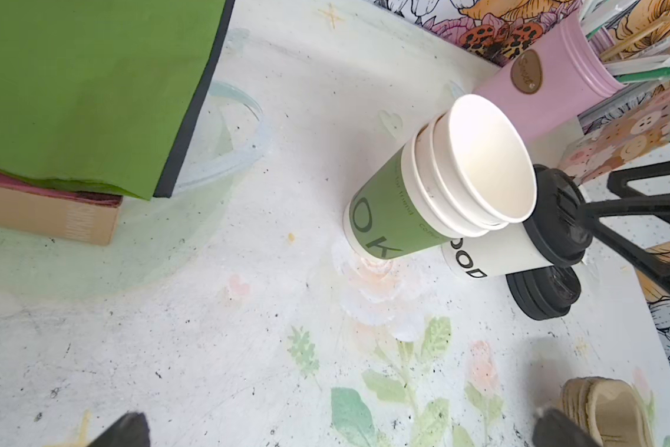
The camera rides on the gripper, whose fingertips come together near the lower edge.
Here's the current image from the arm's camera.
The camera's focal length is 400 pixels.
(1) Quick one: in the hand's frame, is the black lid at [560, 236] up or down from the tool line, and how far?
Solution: 77 mm down
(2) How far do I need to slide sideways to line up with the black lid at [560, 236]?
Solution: 182 mm right
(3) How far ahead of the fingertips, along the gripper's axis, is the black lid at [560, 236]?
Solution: 220 mm
